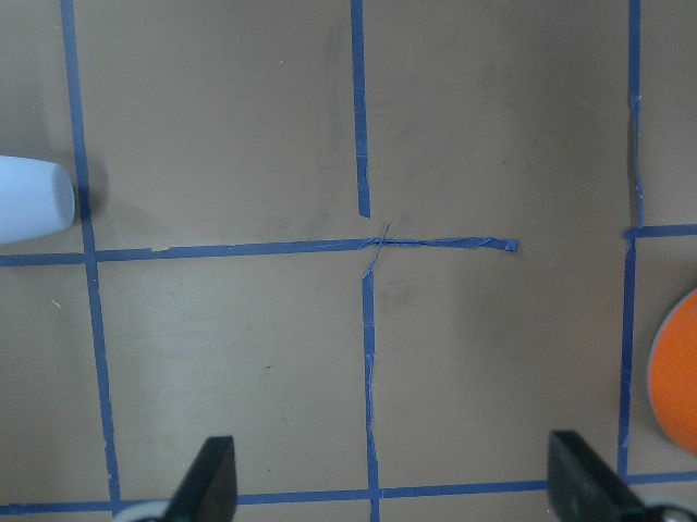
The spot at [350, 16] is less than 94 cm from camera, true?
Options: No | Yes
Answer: Yes
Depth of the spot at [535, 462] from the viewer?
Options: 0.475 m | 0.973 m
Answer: 0.475 m
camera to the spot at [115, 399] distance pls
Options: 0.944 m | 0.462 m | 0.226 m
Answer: 0.462 m
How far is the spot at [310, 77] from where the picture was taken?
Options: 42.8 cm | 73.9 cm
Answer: 42.8 cm
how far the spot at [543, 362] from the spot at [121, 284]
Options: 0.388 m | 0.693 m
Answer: 0.388 m
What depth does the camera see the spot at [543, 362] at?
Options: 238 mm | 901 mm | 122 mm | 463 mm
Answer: 463 mm
